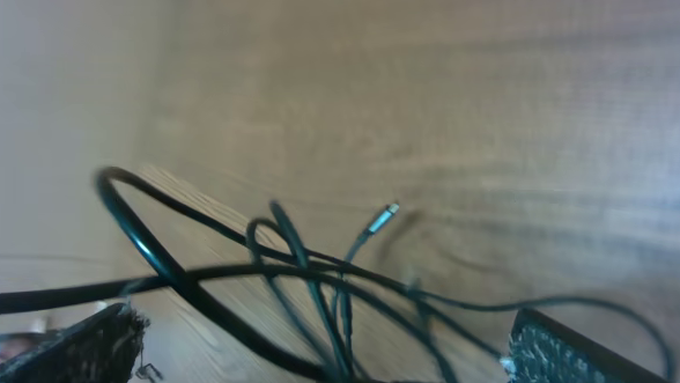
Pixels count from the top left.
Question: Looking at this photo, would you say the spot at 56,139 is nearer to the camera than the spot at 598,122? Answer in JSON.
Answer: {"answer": false}

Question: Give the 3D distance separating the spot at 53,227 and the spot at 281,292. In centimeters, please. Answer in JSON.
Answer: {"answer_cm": 57.7}

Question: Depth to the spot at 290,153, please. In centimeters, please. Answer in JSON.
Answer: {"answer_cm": 42.8}

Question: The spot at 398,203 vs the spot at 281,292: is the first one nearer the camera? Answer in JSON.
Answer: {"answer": true}

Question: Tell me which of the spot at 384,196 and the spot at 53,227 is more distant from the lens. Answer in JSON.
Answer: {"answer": "spot at 53,227"}

